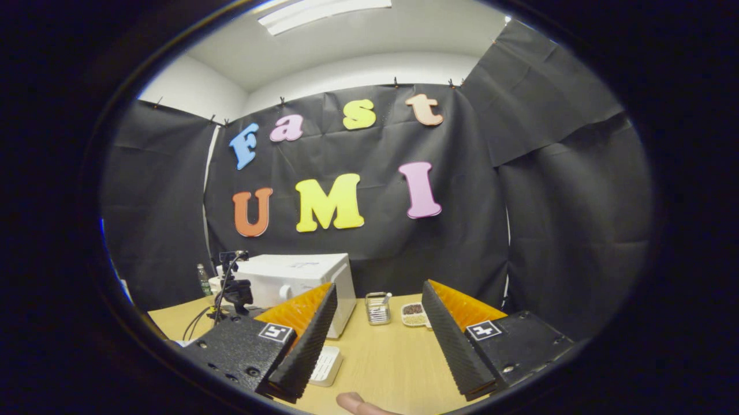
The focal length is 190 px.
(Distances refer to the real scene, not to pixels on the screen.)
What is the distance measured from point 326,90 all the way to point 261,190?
38.13 inches

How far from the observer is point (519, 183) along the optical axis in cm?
64.2

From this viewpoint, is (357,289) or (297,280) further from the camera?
(357,289)

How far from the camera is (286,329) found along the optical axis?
0.069 meters

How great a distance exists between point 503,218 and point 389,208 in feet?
1.957

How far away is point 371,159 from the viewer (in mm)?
926

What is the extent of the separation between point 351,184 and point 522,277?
1.009 m

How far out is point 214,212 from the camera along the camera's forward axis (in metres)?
0.910

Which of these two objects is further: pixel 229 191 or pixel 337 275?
pixel 229 191

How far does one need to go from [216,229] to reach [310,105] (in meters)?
1.119

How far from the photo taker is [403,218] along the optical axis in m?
0.862

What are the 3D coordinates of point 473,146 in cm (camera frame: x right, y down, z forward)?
(56.3, -40.9, 85.4)

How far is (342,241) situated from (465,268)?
2.067ft

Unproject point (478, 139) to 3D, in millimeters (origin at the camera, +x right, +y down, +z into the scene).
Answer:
(604, -464, 851)

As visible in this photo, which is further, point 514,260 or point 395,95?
point 395,95

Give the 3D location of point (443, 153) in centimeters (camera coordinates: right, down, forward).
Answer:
(37.0, -34.0, 85.9)

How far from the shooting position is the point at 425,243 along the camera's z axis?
0.843 meters

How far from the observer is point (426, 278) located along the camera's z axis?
824 millimetres

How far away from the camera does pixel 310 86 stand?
4.325 ft

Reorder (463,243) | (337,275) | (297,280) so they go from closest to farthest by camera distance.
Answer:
1. (297,280)
2. (337,275)
3. (463,243)

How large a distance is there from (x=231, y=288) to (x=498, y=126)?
1.254 meters

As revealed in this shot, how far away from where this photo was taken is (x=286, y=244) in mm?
887

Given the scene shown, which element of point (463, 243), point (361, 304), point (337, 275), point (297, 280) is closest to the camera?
point (297, 280)
